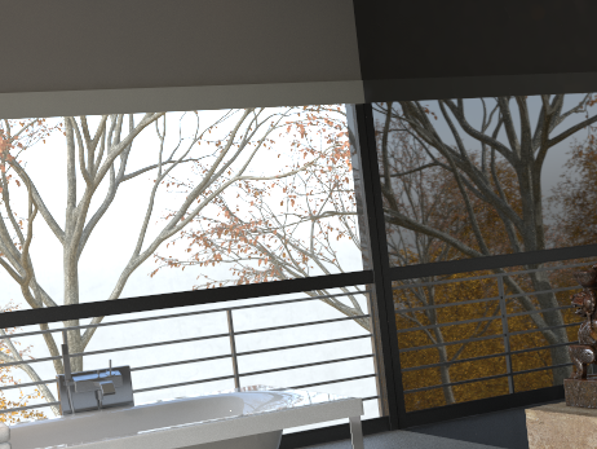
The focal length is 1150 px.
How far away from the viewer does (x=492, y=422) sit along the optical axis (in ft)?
21.3

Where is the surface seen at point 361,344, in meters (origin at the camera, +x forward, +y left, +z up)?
(9.57, -0.53, -1.01)

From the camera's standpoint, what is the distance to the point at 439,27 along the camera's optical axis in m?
6.69

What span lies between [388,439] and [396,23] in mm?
2604

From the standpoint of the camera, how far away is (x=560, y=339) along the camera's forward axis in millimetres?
5860

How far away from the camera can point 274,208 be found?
9294 millimetres

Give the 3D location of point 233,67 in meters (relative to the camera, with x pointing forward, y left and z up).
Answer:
(7.29, 0.41, 0.98)

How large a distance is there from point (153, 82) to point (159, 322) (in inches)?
87.8

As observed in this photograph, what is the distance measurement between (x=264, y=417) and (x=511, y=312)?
5.74ft

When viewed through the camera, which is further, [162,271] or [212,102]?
[162,271]

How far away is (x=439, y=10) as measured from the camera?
21.9 feet

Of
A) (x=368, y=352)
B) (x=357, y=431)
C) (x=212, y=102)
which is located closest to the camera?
(x=357, y=431)

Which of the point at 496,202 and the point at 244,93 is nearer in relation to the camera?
the point at 496,202

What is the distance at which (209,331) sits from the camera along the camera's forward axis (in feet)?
29.0

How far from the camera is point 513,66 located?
605 centimetres

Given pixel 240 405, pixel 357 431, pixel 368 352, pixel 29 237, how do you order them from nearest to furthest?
pixel 357 431
pixel 240 405
pixel 368 352
pixel 29 237

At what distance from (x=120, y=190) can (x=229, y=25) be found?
1933 millimetres

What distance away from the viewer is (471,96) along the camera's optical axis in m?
6.45

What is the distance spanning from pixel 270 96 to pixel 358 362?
9.98ft

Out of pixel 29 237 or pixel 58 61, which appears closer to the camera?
pixel 58 61

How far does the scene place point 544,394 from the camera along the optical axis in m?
6.02

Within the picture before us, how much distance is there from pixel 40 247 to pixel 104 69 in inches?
75.0

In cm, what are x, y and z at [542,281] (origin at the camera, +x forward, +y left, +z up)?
(597, -128, -30)
